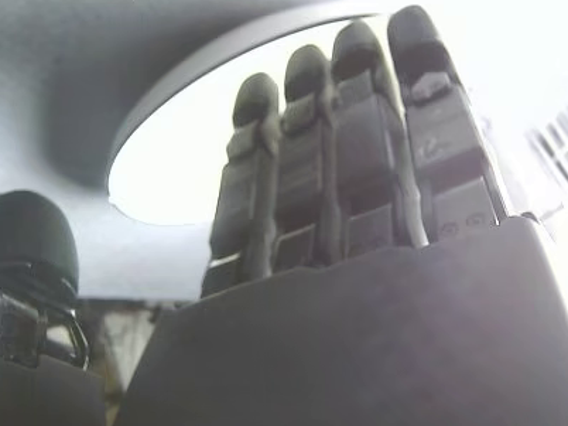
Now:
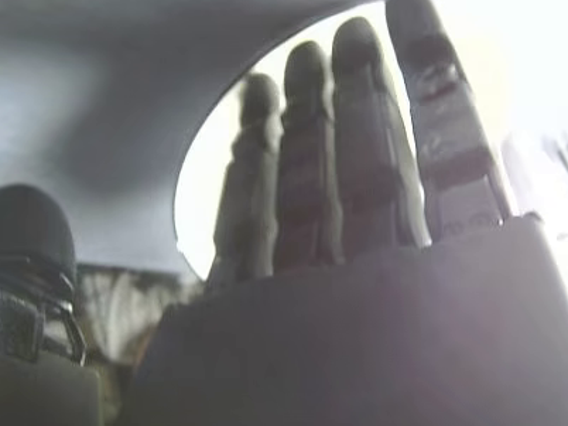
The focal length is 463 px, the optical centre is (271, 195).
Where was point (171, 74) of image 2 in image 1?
[130, 89]
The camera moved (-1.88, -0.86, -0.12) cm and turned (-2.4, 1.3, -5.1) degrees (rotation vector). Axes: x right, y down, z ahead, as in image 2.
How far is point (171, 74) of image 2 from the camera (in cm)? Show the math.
Match in image 1: (130, 89)
Lens distortion: small
With the camera's turn undone = (130, 89) rotated by (2.4, -1.3, 5.1) degrees = (128, 55)
Disparity in x = 128 - 171 = -43 px
Pixels from centre = 128 - 271 = -143 px
Depth = (focal length × move right - pixels from centre × move ahead) / disparity = (463 × (-1.88) - (-143) × (-0.12)) / (-43) = (-870.44 - 17.16) / (-43) = -887.6 / (-43) = 20.6 cm
